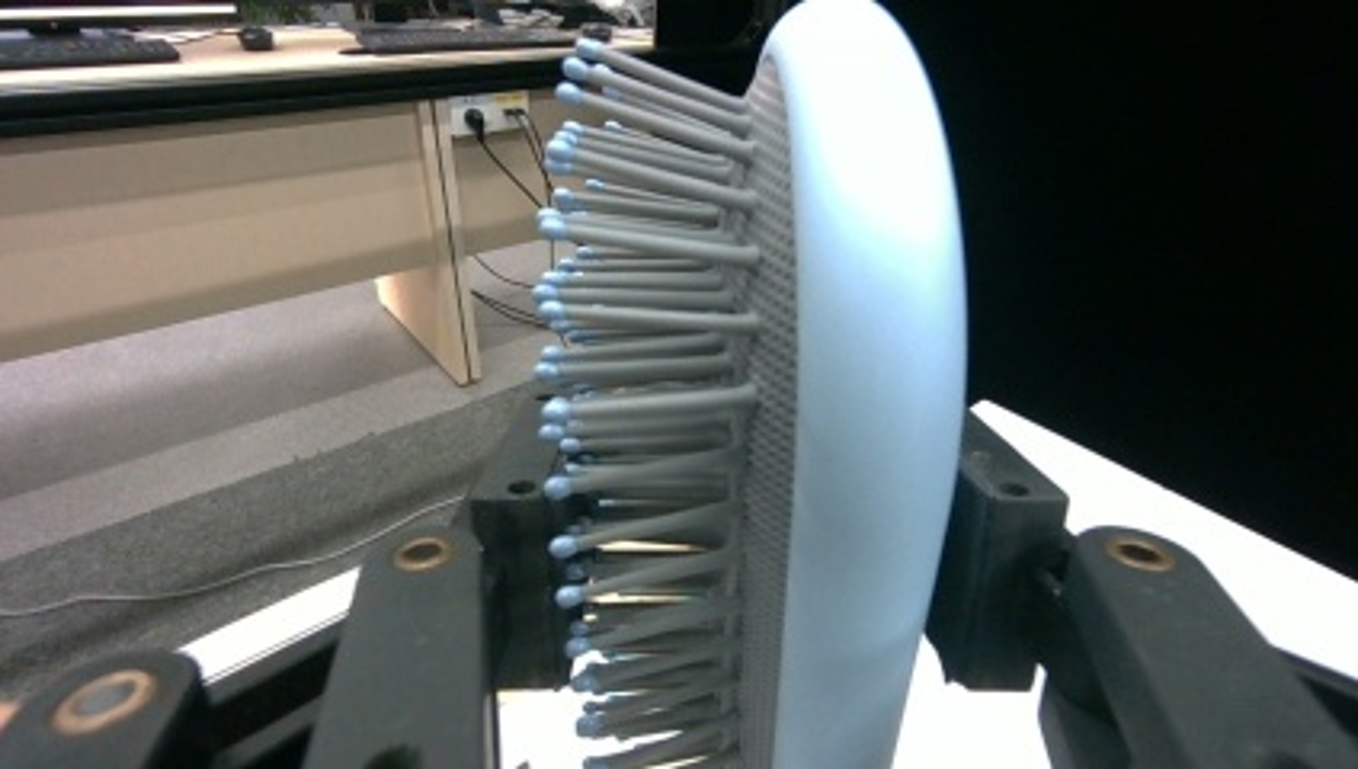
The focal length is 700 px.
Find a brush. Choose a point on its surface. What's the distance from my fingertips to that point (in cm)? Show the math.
Where the fingertips would meet: at (737, 432), depth ≈ 11.4 cm
Brush: at (751, 296), depth ≈ 8.0 cm
Forward = object depth − fingertip depth = 8.0 − 11.4 = -3.4 cm
Right of the fingertips ≈ -0.1 cm
Down from the fingertips ≈ -1.8 cm
Total distance = √(forward² + right² + down²) = √((-3.4)² + (-0.1)² + (-1.8)²) = 3.8 cm
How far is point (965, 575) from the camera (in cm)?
8.0
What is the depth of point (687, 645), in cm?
8.6
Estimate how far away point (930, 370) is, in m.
0.064
